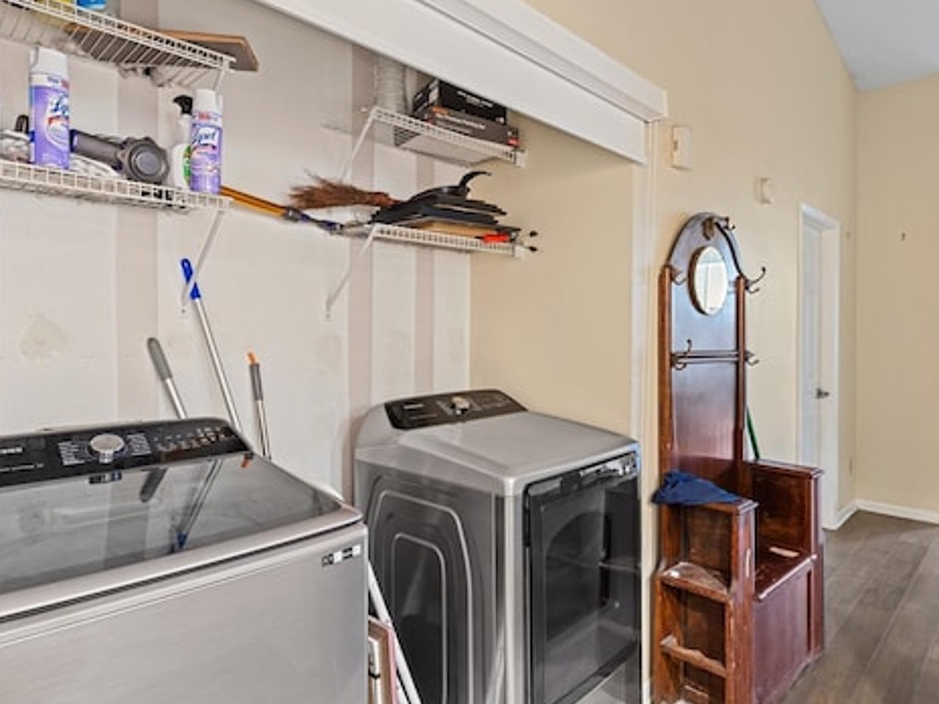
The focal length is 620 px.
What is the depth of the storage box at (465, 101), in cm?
204.1
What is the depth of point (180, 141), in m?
1.435
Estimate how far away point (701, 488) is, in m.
2.238
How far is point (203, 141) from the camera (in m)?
1.413
